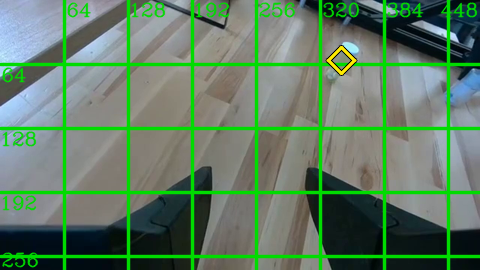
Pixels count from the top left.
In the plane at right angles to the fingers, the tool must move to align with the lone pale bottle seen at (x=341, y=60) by 0.141 metres right and 0.040 metres up.
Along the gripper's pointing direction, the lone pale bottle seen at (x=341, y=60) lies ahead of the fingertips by 0.291 metres.
